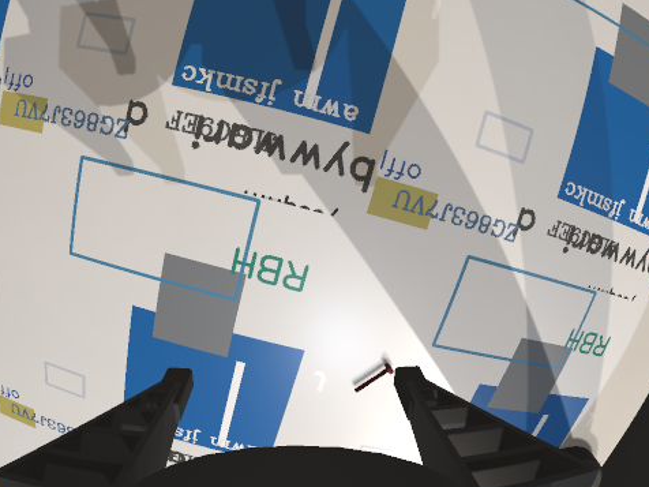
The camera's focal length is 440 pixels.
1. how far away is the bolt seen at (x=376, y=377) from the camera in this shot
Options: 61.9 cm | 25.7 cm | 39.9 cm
25.7 cm
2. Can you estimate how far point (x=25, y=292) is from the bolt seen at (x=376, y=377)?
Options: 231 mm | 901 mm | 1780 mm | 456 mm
231 mm
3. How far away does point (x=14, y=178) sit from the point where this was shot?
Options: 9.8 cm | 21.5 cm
21.5 cm
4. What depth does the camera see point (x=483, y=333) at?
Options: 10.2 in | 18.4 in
10.2 in
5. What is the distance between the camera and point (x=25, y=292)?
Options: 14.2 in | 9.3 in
9.3 in
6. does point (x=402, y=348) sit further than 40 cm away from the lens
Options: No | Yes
No
